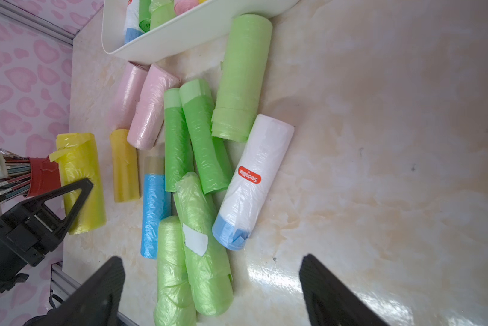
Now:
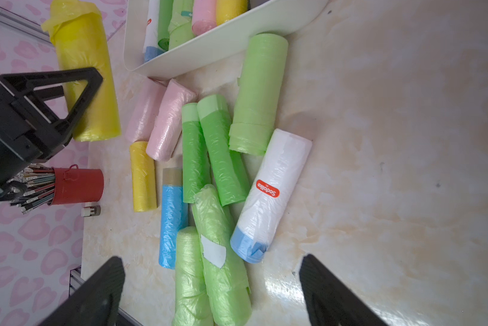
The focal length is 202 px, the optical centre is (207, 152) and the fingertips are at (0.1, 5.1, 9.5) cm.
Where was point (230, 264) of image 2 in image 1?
[212, 252]
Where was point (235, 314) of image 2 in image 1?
[216, 301]
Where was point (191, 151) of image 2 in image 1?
[173, 138]
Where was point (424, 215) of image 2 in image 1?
[400, 198]
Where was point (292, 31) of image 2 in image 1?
[277, 14]
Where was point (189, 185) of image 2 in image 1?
[171, 173]
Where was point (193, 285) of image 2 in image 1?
[175, 274]
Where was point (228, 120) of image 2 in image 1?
[211, 106]
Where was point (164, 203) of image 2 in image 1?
[146, 193]
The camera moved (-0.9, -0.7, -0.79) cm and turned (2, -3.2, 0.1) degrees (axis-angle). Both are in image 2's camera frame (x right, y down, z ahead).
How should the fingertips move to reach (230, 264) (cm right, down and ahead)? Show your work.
Match in image 1: (212, 252)
Lens distortion: small
With the camera's turn undone = (212, 252) rotated by (-2, 3.2, -0.1) degrees = (224, 261)
Disparity in x = 224 − 230 = -6 px, too small to triangulate
Estimated depth ≈ 24.8 cm
Right of the camera ≈ 2.9 cm
Down from the camera ≈ 12.8 cm
From the fingertips = (right, down, depth) − fingertips = (2.9, 12.8, 24.8) − (0.1, 5.1, 9.5) = (2.8, 7.7, 15.3) cm
Is that point where the fingertips would close? no
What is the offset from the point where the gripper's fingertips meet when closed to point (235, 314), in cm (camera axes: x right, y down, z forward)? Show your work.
Match in image 1: (216, 301)
Lens distortion: small
With the camera's turn undone = (216, 301) rotated by (-2, 3.2, -0.1) degrees = (228, 313)
Disparity in x = 228 − 235 = -7 px, too small to triangulate
Estimated depth ≈ 23.7 cm
Right of the camera ≈ 3.3 cm
Down from the camera ≈ 17.7 cm
From the fingertips = (right, down, depth) − fingertips = (3.3, 17.7, 23.7) − (0.1, 5.1, 9.5) = (3.2, 12.6, 14.2) cm
Is that point where the fingertips would close? no
